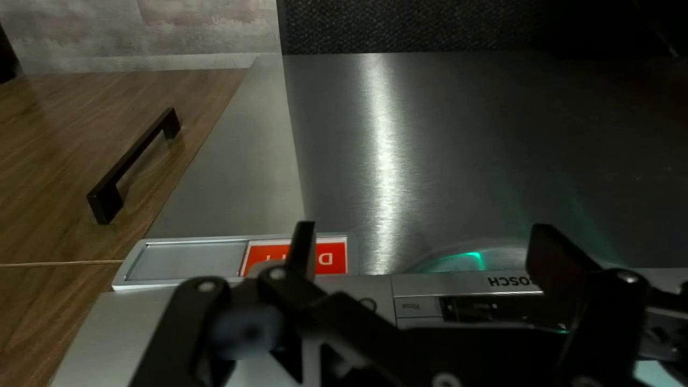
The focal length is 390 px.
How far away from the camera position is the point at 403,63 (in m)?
0.765

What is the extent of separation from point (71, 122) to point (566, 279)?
0.690 m

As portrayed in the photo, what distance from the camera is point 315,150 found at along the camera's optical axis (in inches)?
18.09

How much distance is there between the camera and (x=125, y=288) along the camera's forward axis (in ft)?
0.912

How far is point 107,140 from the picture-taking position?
0.544 meters

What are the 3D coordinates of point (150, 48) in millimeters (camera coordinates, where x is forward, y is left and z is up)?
(879, 438, 326)

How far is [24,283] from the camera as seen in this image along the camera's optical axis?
32.2 cm

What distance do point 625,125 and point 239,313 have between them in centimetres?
57.5

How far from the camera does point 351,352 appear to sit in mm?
81

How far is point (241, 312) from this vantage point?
11.0 centimetres

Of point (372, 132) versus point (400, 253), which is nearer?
point (400, 253)

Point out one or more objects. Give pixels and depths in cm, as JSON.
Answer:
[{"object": "red sign", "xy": [331, 258], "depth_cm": 30.1}, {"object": "dark display", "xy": [484, 308], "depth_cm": 25.1}, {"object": "black handle", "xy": [130, 157], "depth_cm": 43.2}, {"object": "small rectangular button", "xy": [411, 306], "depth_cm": 25.2}]

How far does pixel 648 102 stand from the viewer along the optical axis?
1.917 ft

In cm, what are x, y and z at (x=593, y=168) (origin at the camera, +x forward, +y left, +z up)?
(41.8, -26.1, 2.8)

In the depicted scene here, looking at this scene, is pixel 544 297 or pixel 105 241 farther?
pixel 105 241

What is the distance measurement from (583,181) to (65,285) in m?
0.481

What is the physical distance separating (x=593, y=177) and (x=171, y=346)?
1.422 feet

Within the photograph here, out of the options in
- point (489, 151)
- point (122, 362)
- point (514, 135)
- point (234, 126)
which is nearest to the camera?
point (122, 362)
